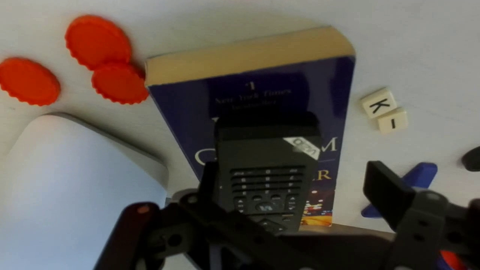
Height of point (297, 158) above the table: 0.051 metres
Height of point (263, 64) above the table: 0.026 metres
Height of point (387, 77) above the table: 0.000 metres
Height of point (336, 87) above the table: 0.029 metres
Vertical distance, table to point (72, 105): 0.000 metres
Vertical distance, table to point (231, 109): 0.029 metres
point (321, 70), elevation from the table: 0.029 metres
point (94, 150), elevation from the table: 0.027 metres
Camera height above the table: 0.141 metres
